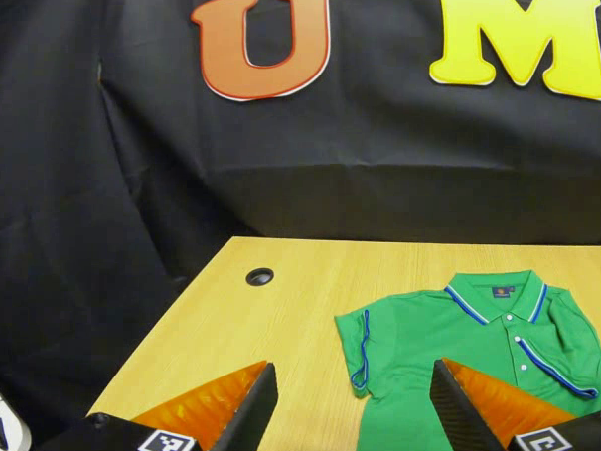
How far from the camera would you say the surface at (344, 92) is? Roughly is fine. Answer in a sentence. The surface at (344, 92) sits 20 inches from the camera.
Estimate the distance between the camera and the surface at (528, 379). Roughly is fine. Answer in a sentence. Seen from the camera, the surface at (528, 379) lies at a depth of 10 inches.
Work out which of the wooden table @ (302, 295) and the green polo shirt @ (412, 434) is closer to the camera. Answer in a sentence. The wooden table @ (302, 295) and the green polo shirt @ (412, 434) differ in depth, and the closer of them is the green polo shirt.
